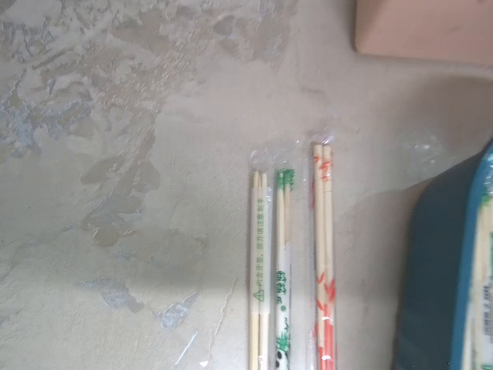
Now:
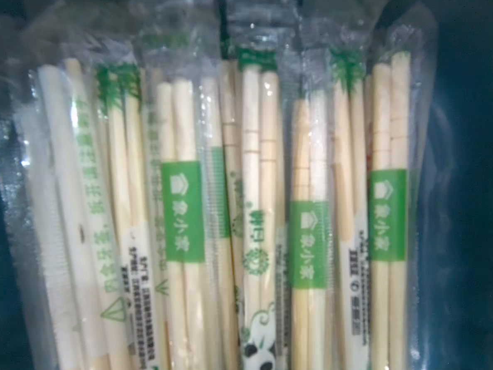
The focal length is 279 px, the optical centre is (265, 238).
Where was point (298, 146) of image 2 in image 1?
out of view
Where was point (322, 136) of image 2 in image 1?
out of view
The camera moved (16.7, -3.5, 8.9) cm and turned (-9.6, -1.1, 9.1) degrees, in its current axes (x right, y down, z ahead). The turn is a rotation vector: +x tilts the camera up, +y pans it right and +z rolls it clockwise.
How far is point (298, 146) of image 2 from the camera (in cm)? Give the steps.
Match in image 1: out of view, so can't triangulate
Depth by eye ≈ 8.1 cm
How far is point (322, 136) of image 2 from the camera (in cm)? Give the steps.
Match in image 1: out of view, so can't triangulate
Depth by eye ≈ 8.0 cm
